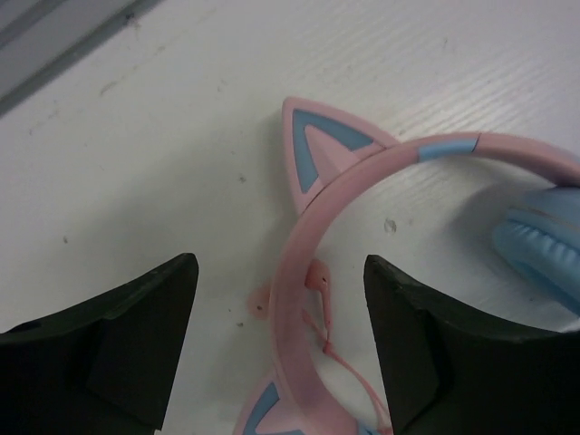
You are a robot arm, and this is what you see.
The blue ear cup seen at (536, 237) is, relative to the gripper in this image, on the right.
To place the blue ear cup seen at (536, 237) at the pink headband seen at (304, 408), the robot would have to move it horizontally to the left in the image.
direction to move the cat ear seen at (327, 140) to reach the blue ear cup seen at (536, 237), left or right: right
